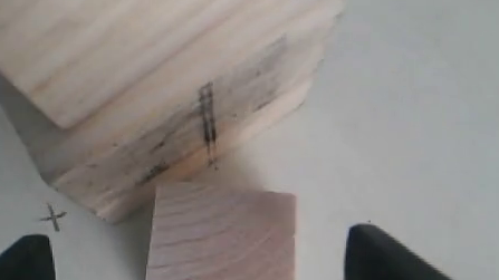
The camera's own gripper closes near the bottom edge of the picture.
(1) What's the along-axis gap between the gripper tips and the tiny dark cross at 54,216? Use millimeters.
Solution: Roughly 65 mm.
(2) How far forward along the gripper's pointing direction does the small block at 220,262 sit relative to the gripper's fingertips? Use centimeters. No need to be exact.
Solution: Around 2 cm to go.
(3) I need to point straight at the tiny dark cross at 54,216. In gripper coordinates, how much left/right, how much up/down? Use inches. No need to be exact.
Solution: The gripper should go 2 in left and 1 in down.
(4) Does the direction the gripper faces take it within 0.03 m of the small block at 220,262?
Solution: Yes
